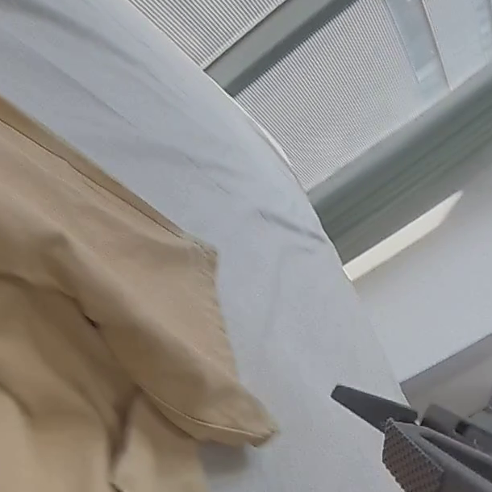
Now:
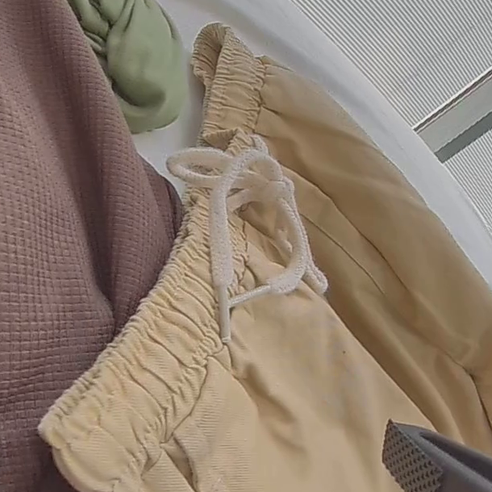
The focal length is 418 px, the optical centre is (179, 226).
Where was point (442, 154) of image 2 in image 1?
[234, 82]
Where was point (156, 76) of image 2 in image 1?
out of view
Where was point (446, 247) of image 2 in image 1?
out of view
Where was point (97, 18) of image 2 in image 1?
out of view
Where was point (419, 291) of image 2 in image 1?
out of view
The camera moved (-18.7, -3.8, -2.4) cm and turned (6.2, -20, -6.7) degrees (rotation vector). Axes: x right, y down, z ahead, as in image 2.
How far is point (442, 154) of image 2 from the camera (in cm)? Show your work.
Match in image 1: (234, 82)
Lens distortion: too large to triangulate
Estimated depth ≈ 127.9 cm
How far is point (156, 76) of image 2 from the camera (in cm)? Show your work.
Match in image 1: out of view, so can't triangulate
Estimated depth ≈ 19.4 cm
